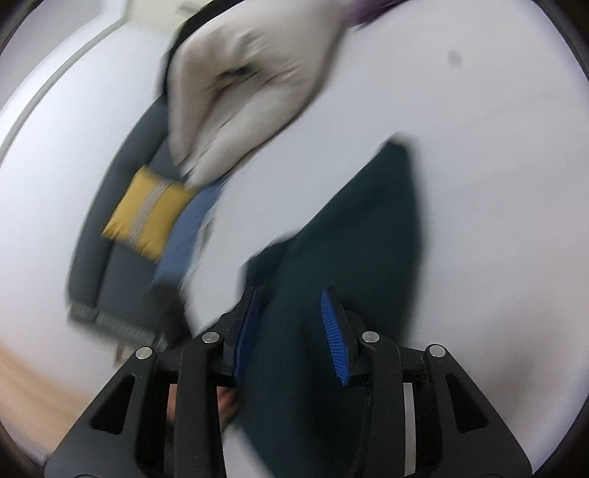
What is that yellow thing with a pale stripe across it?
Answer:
A cushion
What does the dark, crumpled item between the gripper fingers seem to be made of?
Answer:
Fabric
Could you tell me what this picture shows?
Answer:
A tilted, slightly blurry view past black gripper fingers shows a dark cloth-like item on a pale surface, with a seat holding a yellow cushion in the background.
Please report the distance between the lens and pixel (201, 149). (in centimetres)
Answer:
76.3
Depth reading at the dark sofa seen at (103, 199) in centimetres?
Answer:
98.3
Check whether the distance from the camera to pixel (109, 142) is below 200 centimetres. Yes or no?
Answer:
yes
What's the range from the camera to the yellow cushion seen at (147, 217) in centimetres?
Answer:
97.6
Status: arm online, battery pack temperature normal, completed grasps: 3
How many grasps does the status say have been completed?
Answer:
The status says 3 grasps have been completed.
